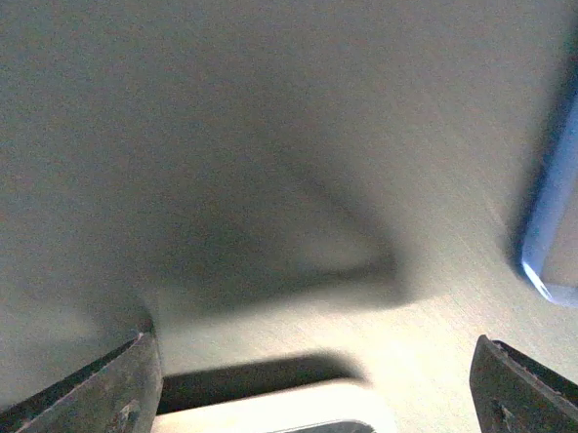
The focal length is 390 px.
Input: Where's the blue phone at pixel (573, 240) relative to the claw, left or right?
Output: right
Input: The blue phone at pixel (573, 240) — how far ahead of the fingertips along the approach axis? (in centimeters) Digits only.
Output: 3.5
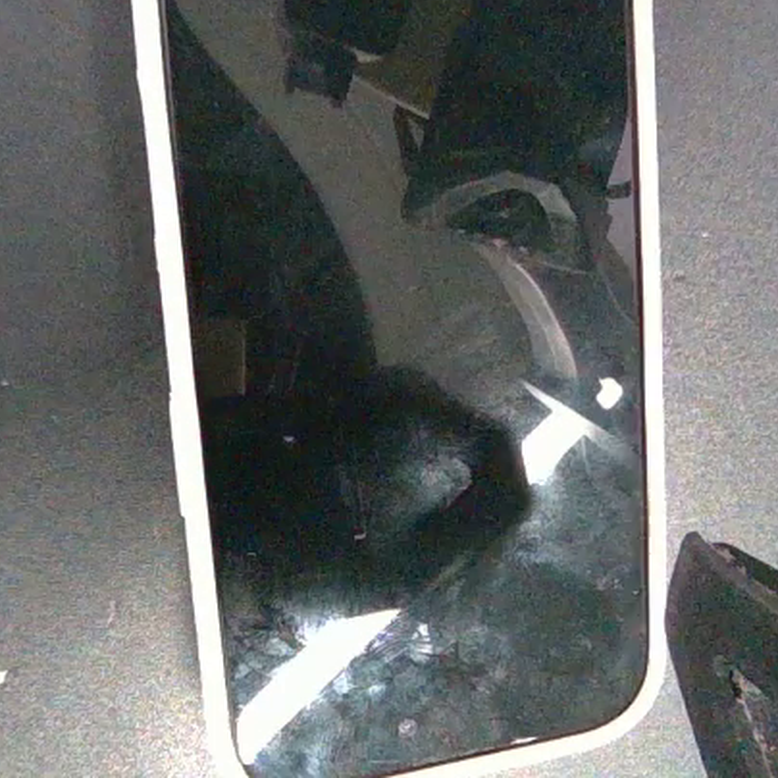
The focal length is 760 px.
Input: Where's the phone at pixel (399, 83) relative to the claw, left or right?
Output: right
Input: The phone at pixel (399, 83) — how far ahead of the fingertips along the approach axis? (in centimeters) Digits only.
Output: 4.5
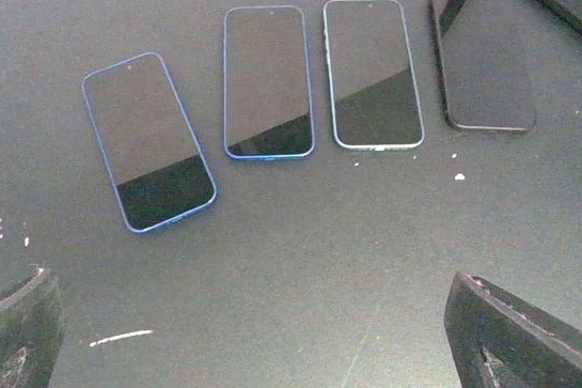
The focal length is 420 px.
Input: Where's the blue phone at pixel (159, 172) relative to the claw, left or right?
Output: left
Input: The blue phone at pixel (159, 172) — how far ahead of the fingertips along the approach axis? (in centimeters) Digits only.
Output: 21.5
